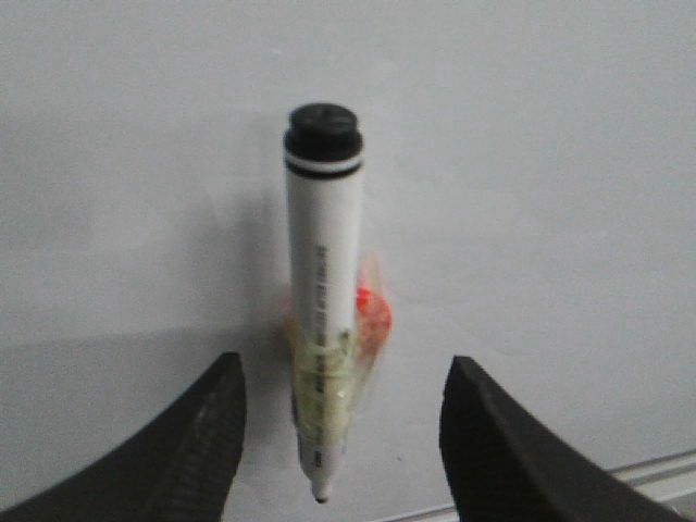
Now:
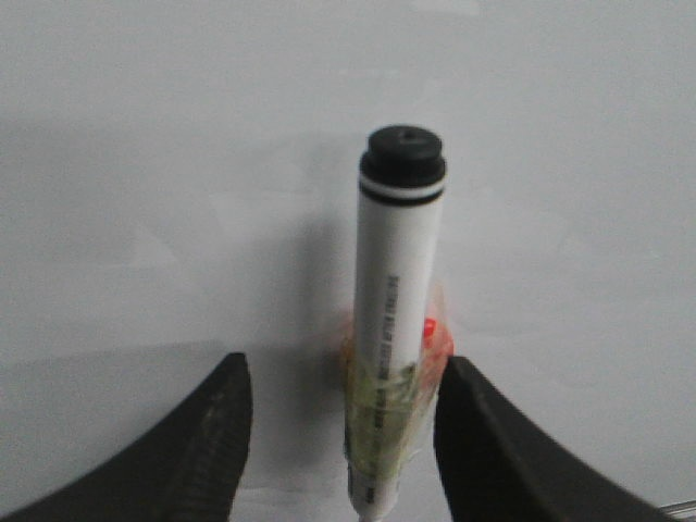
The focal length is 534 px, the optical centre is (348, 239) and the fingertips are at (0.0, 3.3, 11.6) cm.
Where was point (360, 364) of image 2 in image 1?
[300, 333]
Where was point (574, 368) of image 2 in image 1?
[513, 339]
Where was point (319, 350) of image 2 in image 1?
[262, 324]
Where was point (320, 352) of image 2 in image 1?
[264, 326]
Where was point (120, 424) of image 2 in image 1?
[82, 410]
